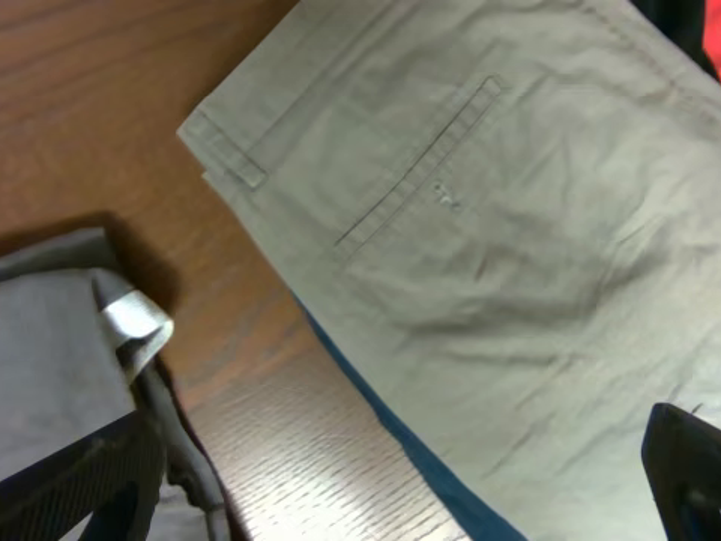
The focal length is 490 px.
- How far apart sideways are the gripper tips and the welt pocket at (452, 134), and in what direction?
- 29 mm to the right
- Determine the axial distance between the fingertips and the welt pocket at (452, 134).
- approx. 216 mm
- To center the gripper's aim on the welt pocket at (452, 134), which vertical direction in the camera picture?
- up
